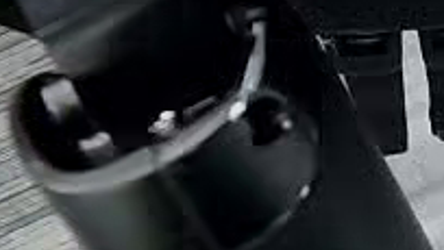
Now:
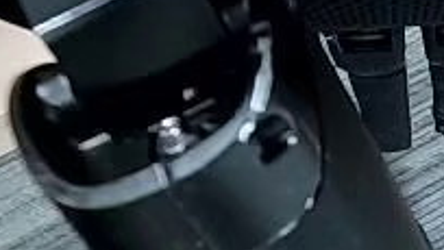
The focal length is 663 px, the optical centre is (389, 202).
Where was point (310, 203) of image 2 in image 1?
on the gripper
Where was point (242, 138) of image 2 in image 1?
moved
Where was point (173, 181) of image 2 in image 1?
moved
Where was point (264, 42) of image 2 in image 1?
on the gripper
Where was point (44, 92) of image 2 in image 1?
on the gripper
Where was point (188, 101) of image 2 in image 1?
on the gripper
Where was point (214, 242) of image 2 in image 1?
on the gripper
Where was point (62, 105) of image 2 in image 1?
on the gripper
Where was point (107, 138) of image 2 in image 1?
on the gripper
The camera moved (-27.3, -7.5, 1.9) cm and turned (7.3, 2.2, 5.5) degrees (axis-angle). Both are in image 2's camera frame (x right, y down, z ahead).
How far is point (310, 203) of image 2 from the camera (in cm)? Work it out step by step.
In image 1: it moves with the camera, so can't triangulate
Depth ≈ 6.0 cm
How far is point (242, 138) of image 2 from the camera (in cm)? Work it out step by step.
In image 1: it moved, so can't triangulate
Depth ≈ 5.4 cm
